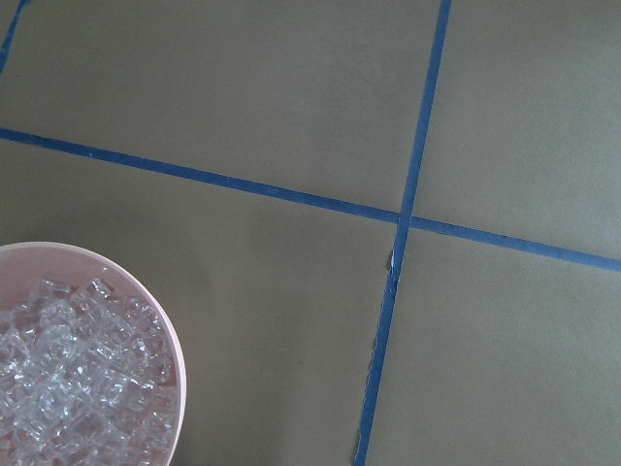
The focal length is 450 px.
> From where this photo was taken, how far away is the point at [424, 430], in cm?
I'd say 36.8 cm.
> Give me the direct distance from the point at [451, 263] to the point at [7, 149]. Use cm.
Close to 41.4 cm.
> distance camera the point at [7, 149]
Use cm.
About 40.8 cm.
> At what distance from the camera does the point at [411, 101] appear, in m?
Around 0.422 m.
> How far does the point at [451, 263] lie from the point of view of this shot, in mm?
Somewhere near 394 mm.
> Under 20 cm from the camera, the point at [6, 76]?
Nope.
